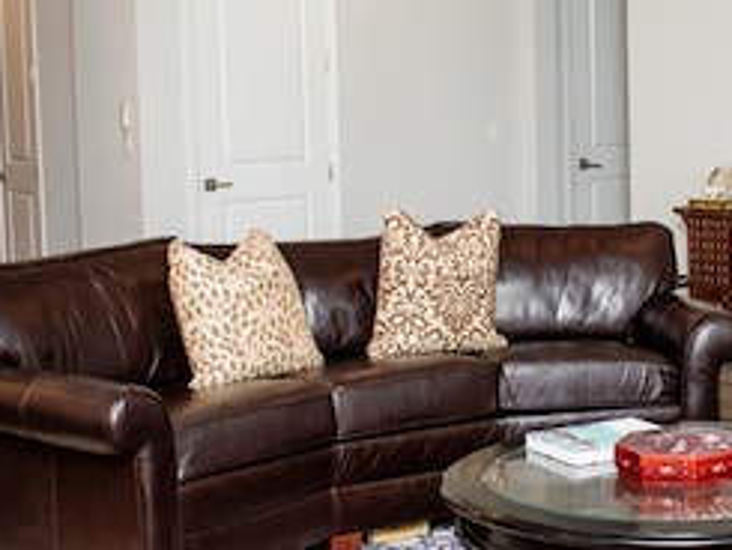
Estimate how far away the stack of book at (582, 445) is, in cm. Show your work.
Opposite edges: (524, 448), (655, 428)
Physical size ≈ 31.6 cm
Apparent size = sqrt((655 - 524)^2 + (448 - 428)^2) = 133 px
Focal length ≈ 1510 px
Depth = focal length * physical size / apparent size = 1510 * 31.6 / 133 = 358.8 cm
